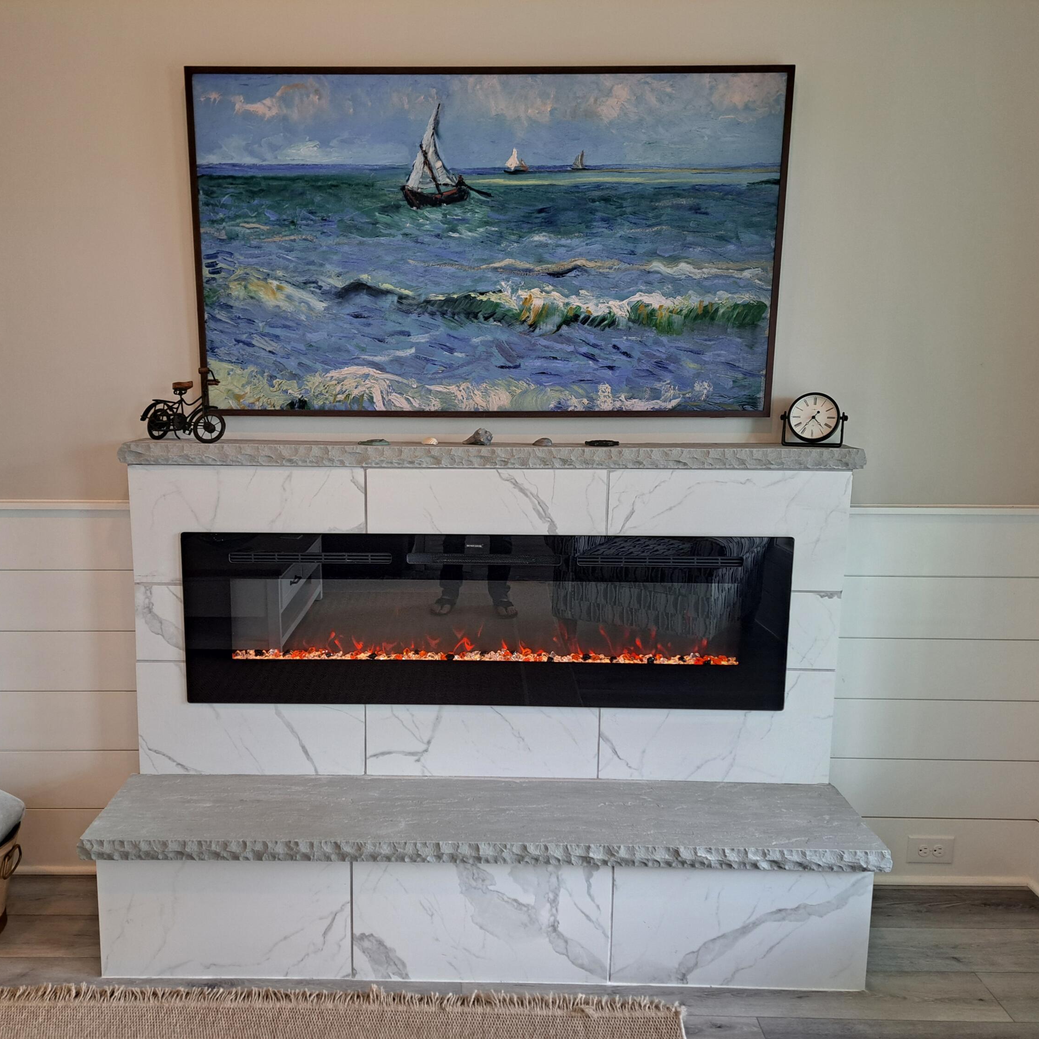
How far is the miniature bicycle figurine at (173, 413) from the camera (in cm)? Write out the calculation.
Edges: (141, 418), (224, 418)
True span ≈ 20.8 cm
Span in the image = 224 - 141 = 83 px
Focal length ≈ 960 px
Distance from the camera = focal length · true span / span in the image = 960 · 20.8 / 83 = 240.6 cm
